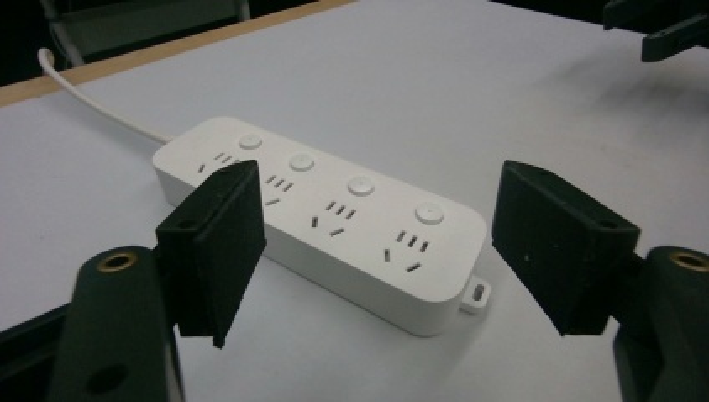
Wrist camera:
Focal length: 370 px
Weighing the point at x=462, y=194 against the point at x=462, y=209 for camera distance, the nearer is the point at x=462, y=209.
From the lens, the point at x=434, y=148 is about 11.5 in away.
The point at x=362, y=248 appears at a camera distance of 7.0 in.
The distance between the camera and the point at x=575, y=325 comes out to 3.2 in.
